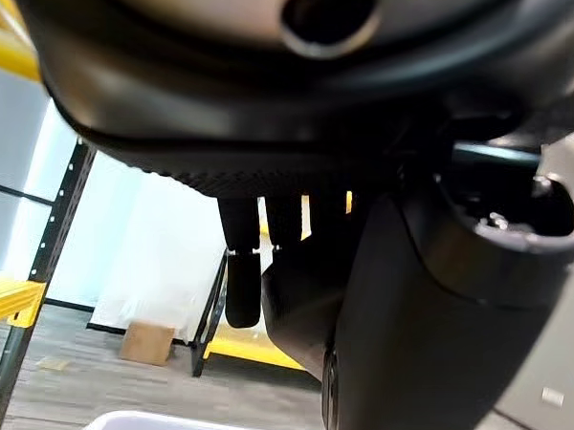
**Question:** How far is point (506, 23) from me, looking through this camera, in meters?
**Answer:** Somewhere near 0.046 meters.

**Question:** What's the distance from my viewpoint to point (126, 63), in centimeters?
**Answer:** Estimated at 5.6 centimeters.

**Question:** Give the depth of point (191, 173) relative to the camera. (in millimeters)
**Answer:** I'd say 75 millimeters.

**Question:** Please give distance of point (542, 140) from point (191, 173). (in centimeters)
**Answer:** It's about 8.0 centimeters.

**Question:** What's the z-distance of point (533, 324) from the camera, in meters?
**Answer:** Point (533, 324) sits about 0.057 meters away.

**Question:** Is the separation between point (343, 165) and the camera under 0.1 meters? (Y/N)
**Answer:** Y.

